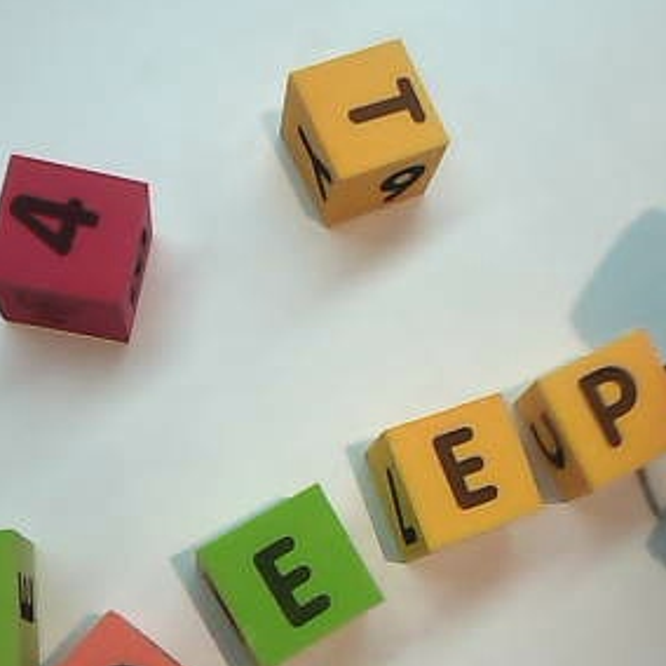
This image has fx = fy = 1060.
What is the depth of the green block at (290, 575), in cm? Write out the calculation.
Real span ≈ 5.1 cm
Endpoints: (227, 613), (351, 541)
Span in pixels = √((351 - 227)² + (613 - 541)²) = 143 px
Depth = focal length × real span / span in pixels = 1060 × 5.1 / 143 = 37.8 cm
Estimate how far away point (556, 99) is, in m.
0.513
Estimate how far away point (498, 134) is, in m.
0.502
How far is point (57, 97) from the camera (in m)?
0.461
